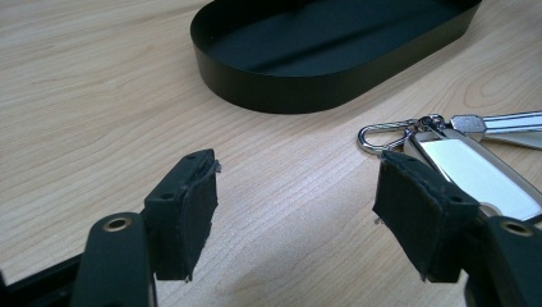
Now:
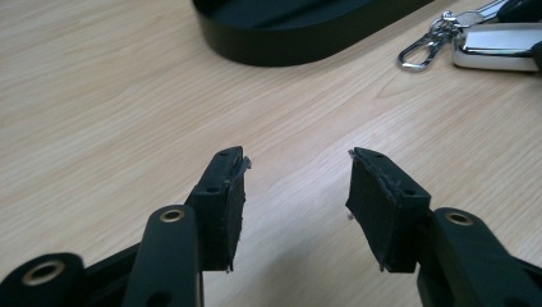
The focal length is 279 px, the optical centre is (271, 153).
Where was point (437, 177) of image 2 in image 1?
hidden
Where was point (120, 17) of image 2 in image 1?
[104, 43]
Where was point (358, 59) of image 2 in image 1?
[372, 109]
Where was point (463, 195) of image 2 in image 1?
hidden
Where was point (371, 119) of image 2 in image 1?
hidden
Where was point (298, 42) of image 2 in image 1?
[312, 90]
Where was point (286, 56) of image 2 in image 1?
[298, 104]
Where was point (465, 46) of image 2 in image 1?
moved
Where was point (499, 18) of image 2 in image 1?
moved
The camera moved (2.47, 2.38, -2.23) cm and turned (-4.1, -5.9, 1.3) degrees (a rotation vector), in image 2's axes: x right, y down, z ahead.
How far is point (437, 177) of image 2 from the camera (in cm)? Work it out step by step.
Match in image 1: hidden, so can't triangulate
Estimated depth ≈ 14.3 cm
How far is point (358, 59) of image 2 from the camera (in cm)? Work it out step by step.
Match in image 1: (372, 109)
Lens distortion: small
Without the rotation = (372, 109) rotated by (4.1, 5.9, -1.3) degrees = (406, 83)
Parallax in x = 406 - 358 = 48 px
Pixels from centre = 406 - 271 = 135 px
Depth = (focal length × move right - pixels from centre × move ahead) / parallax = (279 × 2.47 - 135 × (-2.23)) / 48 = (689.13 - (-301.05)) / 48 = 990.18 / 48 = 20.6 cm
